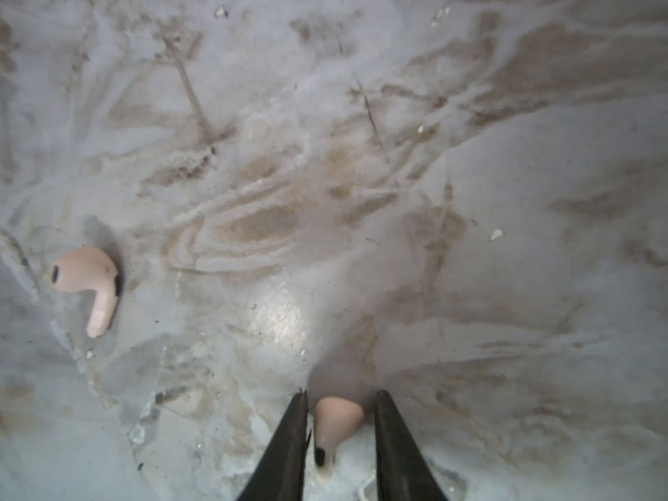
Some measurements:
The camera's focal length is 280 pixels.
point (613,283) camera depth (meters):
0.078
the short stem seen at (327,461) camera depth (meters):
0.098
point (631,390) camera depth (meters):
0.082
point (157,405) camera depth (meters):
0.113
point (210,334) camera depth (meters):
0.104
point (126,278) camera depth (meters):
0.106
